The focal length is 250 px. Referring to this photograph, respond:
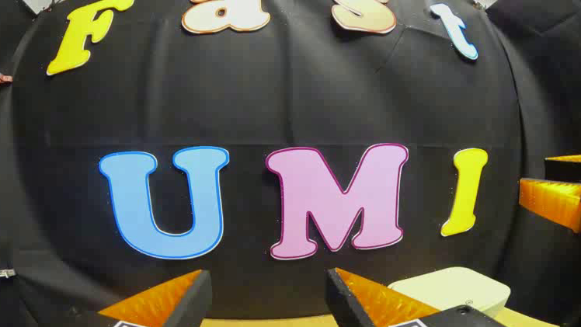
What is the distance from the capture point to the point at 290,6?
579 mm

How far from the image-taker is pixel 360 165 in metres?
0.583

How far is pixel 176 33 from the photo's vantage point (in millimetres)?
529

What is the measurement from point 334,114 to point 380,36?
1.032ft

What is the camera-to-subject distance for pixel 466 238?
2.025ft

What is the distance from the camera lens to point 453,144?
607 millimetres

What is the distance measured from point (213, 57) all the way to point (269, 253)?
563 mm

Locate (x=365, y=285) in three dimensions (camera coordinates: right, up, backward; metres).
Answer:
(0.041, -0.073, -0.113)

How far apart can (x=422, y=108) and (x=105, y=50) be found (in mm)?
903

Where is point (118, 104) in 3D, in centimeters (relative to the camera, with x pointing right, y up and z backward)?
(-41.7, 16.6, -48.7)

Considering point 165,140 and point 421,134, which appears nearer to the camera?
point 165,140

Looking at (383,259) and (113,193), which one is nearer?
(113,193)

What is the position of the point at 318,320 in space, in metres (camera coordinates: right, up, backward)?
(0.102, -0.549, -0.625)

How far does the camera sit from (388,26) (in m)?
0.592

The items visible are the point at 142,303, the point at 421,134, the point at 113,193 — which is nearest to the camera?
the point at 142,303

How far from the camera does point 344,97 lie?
22.87 inches

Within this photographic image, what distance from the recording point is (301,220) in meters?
0.569

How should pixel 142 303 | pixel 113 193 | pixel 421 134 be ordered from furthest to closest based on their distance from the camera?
1. pixel 421 134
2. pixel 113 193
3. pixel 142 303

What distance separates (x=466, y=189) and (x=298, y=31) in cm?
68.9

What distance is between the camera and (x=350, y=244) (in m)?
0.593

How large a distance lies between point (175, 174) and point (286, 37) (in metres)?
0.474

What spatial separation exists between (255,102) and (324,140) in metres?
0.187
